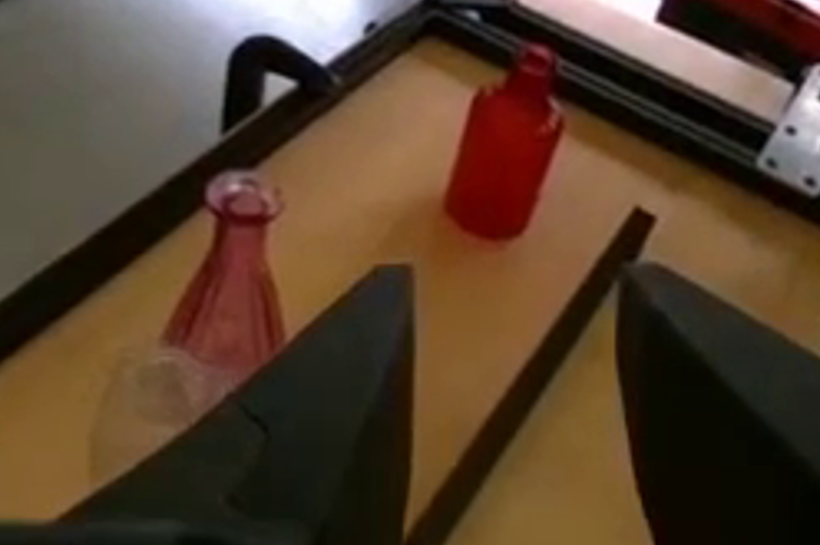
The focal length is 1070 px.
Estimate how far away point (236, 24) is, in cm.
233.4
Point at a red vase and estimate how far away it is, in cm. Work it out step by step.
Pixel: (517, 123)
Opposite edges: (479, 232), (540, 47)
Size in the image = sqrt((540 - 479)**2 + (232 - 47)**2) = 195 px
Real size ~ 12.9 cm
Distance from the camera = focal length * real size / size in the image = 1070 * 12.9 / 195 = 70.8 cm
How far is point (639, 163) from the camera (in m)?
0.803
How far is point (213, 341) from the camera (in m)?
0.509
